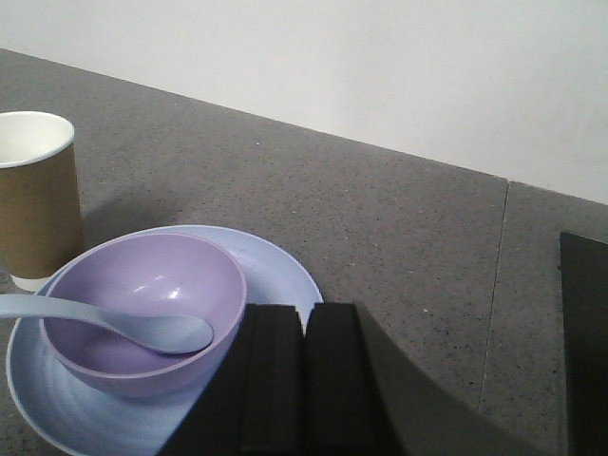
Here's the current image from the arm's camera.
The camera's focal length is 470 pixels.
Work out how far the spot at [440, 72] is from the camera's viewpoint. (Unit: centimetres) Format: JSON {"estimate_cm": 59.4}
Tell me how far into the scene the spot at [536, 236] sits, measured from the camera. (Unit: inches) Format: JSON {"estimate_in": 20.6}
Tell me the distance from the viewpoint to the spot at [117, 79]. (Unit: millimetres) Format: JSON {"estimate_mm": 806}
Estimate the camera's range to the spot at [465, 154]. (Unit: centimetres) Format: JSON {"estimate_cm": 63.3}
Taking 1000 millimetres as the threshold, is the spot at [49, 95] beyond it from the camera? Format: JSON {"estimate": false}
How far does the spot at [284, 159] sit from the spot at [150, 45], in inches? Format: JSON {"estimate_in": 12.5}
